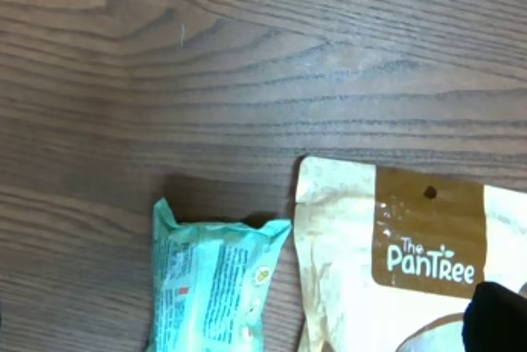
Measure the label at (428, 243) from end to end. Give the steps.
Actual span ≈ 6.5 cm
Edge pixels: (423, 291), (435, 178)
Apparent span = sqrt((435 - 423)^2 + (291 - 178)^2) = 114 px
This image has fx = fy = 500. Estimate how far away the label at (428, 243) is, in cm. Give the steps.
Depth = focal length * actual span / apparent span = 500 * 6.5 / 114 = 28.5 cm
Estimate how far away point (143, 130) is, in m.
0.29
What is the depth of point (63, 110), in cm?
29.0
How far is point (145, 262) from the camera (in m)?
0.30
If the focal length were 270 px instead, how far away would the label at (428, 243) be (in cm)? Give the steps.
Depth = focal length * actual span / apparent span = 270 * 6.5 / 114 = 15.4 cm
